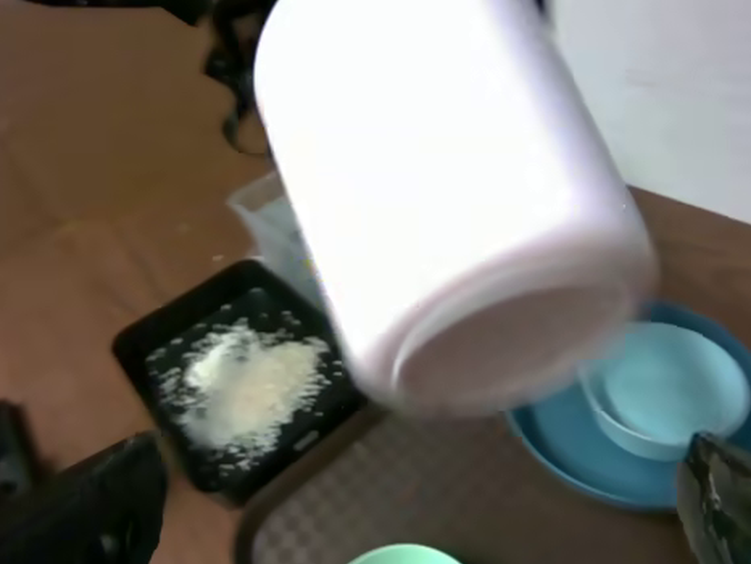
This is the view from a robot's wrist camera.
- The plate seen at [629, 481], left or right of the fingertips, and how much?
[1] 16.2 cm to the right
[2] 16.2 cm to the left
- [1]
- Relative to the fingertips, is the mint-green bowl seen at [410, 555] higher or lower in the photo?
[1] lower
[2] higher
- [1]
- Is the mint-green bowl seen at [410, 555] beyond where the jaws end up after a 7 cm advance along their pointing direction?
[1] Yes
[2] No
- [1]
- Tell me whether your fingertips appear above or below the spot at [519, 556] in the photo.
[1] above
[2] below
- [1]
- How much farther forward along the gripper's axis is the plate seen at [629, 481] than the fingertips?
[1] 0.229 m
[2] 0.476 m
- [1]
